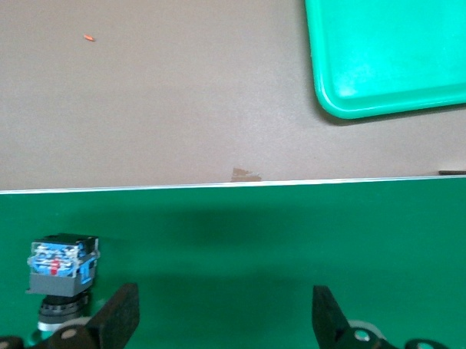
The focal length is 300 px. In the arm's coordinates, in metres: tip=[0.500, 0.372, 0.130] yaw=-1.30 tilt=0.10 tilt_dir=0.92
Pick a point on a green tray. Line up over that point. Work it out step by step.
Green tray: at (388, 57)
Spot straight below the gripper: (238, 259)
Gap right in the picture ~ 0.140 m
Gap up in the picture ~ 0.177 m
Picture right, in the arm's axes = (cos(yaw), sin(yaw)) = (cos(-1.30), sin(-1.30)) = (0.267, -0.964)
Picture up, in the arm's axes = (-sin(yaw), cos(yaw)) = (0.964, 0.267)
Move = gap right * picture right + gap up * picture up = 0.140 * (0.267, -0.964) + 0.177 * (0.964, 0.267) = (0.208, -0.088) m
Goal = tip + move = (0.500, 0.372) + (0.208, -0.088) = (0.708, 0.284) m
Distance to move = sqrt(0.208**2 + (-0.088)**2) = 0.226 m
Lined up before the move (within 0.02 m)? 0.226 >= 0.02, so no
